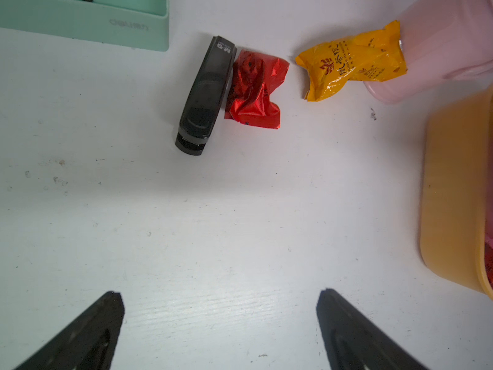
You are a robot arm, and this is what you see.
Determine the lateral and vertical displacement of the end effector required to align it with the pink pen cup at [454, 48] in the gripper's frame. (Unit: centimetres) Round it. Right 22 cm, then up 11 cm.
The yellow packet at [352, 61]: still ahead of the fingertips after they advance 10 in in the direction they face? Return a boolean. False
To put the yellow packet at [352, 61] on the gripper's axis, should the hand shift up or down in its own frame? Up.
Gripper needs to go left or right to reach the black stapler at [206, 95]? Left.
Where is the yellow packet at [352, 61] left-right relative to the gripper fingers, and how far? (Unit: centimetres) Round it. Right 14 cm.
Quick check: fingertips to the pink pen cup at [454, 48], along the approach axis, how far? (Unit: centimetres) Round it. 16 cm.
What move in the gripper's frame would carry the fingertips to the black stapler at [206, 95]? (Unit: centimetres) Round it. Left 1 cm, then up 7 cm, then forward 13 cm.
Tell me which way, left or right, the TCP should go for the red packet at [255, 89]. Right.
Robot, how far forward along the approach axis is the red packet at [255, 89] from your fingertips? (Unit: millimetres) 150 mm.
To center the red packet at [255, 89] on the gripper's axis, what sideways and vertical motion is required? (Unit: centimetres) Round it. Right 3 cm, then up 7 cm.
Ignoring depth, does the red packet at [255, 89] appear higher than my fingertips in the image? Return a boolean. True.
